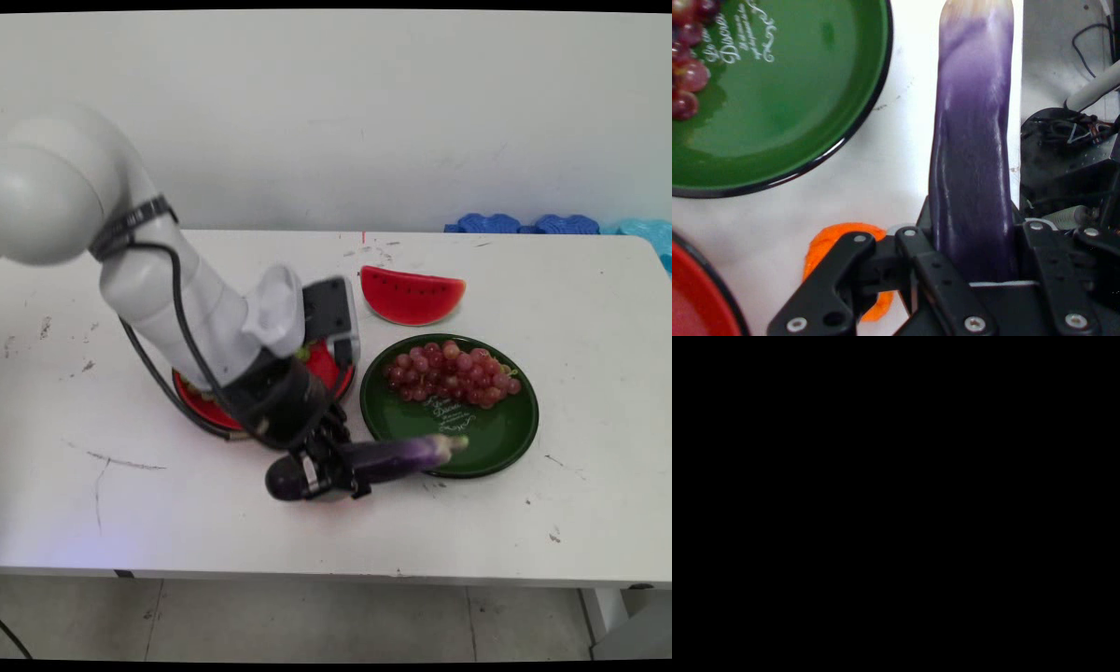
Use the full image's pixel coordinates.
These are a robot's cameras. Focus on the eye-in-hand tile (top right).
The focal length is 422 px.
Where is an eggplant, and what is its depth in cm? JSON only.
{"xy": [973, 175], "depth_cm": 15.8}
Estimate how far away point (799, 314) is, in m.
0.106
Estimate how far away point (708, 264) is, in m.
0.241
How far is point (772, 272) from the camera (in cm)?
28.2
